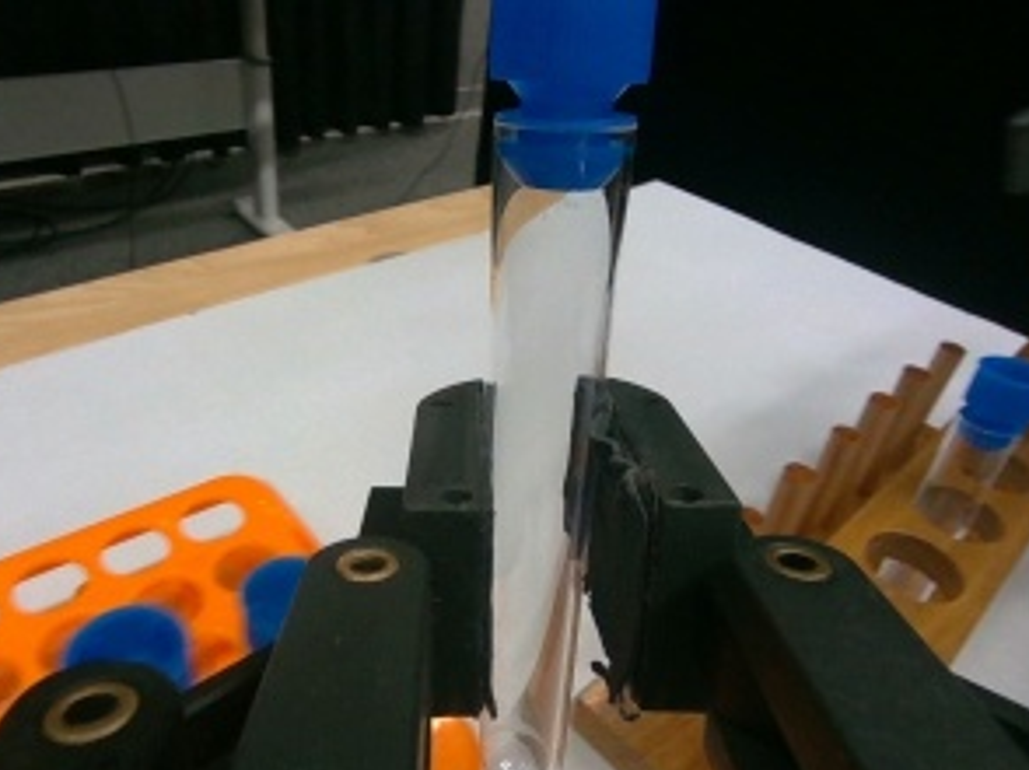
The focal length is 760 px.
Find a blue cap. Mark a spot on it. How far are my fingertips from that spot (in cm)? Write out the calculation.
Where the fingertips would meet: pixel (530, 471), depth ≈ 11.4 cm
Blue cap: pixel (1013, 386), depth ≈ 17.5 cm
Ahead = object depth - fingertip depth = 17.5 - 11.4 = 6.1 cm
Right of the fingertips ≈ 11.8 cm
Down from the fingertips ≈ -1.5 cm
Distance = √(ahead² + right² + down²) = √(6.1² + 11.8² + (-1.5)²) = 13.4 cm
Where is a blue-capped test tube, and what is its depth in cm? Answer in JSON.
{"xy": [572, 43], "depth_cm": 6.5}
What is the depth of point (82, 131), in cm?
153.4
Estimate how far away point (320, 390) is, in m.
0.358
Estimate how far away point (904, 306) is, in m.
0.489
